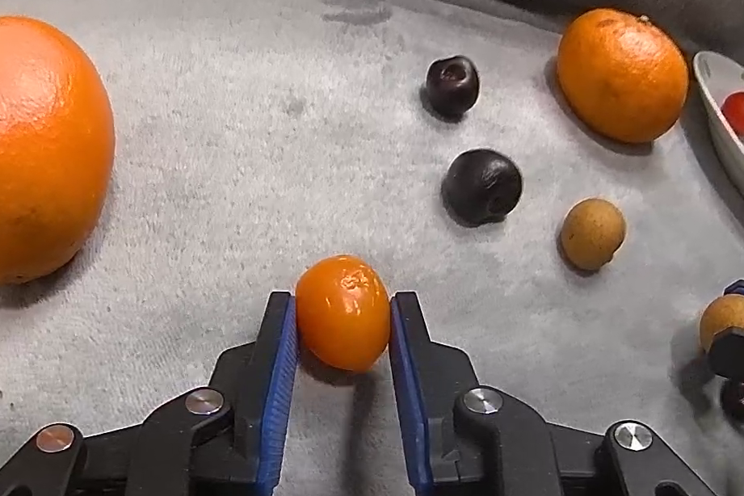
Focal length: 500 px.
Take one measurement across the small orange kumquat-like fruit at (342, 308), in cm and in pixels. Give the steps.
True size ≈ 3.0 cm
Endpoints: (338, 255), (347, 374)
Apparent size = √((347 - 338)² + (374 - 255)²) = 119 px
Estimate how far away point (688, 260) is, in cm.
18.6
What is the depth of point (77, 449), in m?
0.063
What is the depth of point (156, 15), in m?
0.197
